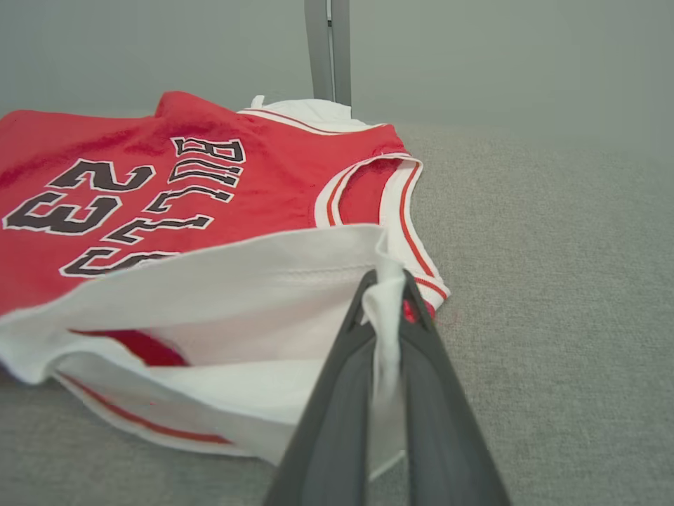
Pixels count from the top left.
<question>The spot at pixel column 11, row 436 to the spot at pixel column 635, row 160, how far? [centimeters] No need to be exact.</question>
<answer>50 cm</answer>
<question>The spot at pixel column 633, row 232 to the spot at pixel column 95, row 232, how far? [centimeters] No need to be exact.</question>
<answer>38 cm</answer>
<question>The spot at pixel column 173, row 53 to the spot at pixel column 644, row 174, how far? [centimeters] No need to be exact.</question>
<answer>73 cm</answer>
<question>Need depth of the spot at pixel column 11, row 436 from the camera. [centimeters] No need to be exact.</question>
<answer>16 cm</answer>
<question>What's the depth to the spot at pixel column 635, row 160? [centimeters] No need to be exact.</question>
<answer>31 cm</answer>
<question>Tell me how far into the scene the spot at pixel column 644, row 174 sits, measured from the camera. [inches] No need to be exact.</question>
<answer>12 in</answer>
